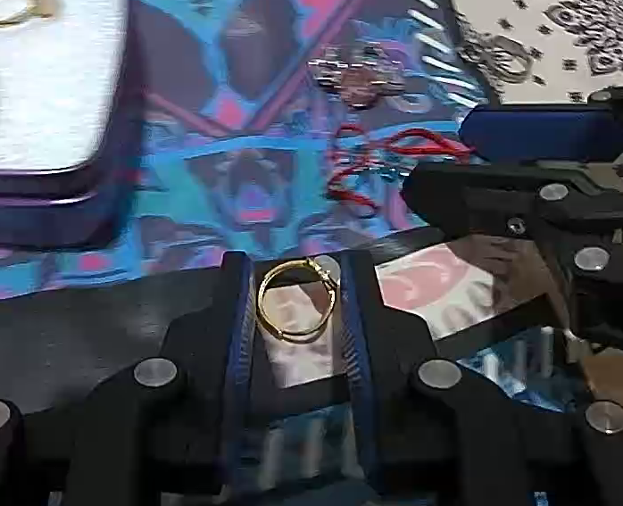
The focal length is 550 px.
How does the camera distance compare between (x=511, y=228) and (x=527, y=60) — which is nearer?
(x=511, y=228)

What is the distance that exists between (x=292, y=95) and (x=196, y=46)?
0.111ft

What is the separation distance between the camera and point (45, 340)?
0.375ft

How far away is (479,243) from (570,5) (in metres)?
0.153

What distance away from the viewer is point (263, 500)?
107 millimetres

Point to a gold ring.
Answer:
(295,299)

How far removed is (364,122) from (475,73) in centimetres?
5.9

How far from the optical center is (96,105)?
0.355 ft

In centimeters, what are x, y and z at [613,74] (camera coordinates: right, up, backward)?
(13.0, 7.0, -20.0)

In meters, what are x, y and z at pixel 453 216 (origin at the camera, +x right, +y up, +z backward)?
(0.040, 0.009, -0.150)

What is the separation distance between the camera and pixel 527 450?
0.071 metres

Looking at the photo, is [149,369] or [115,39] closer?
[149,369]

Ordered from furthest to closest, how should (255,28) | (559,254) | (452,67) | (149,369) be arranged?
(452,67)
(255,28)
(559,254)
(149,369)

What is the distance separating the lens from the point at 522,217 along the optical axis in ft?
0.416

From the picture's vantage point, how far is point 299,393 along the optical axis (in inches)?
4.89

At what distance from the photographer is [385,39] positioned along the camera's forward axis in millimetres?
187

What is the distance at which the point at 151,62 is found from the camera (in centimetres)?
15.2

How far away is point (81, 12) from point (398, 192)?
102 millimetres
